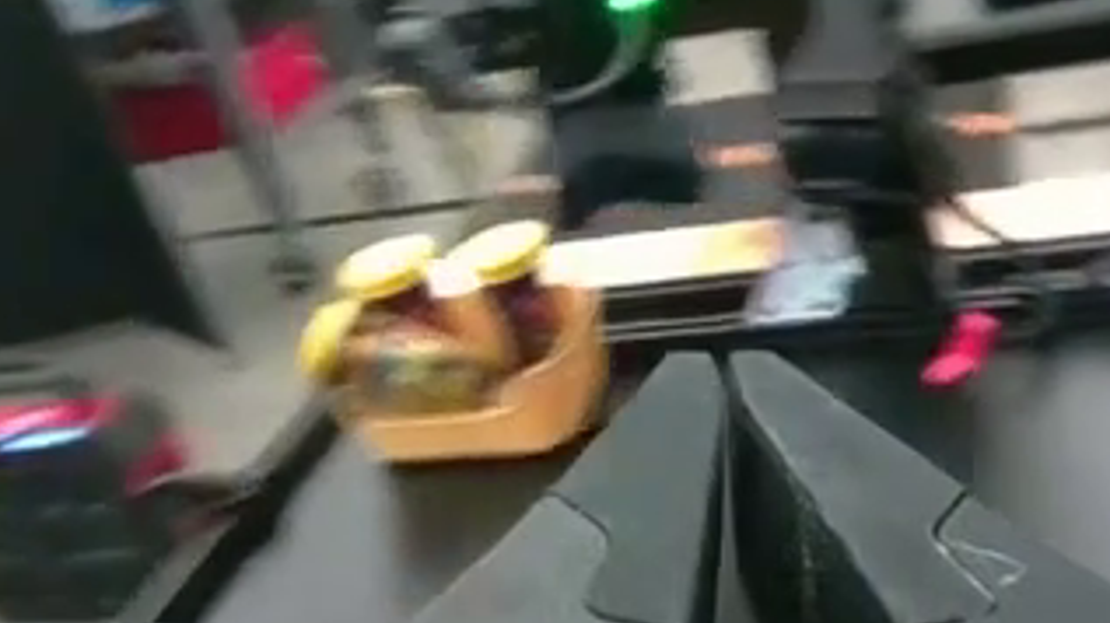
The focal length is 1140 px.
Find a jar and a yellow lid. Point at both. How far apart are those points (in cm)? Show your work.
Jar: pixel (505, 253), depth ~ 63.4 cm
Yellow lid: pixel (386, 264), depth ~ 66.3 cm
Gap across the image ~ 7.3 cm
Depth gap = 66.3 - 63.4 = 2.9 cm
Distance = sqrt(gap across the image**2 + depth gap**2) = sqrt(7.3**2 + 2.9**2) = 7.9 cm
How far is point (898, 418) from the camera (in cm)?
58.3
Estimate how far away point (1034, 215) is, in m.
0.71
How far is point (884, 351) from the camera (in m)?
0.64
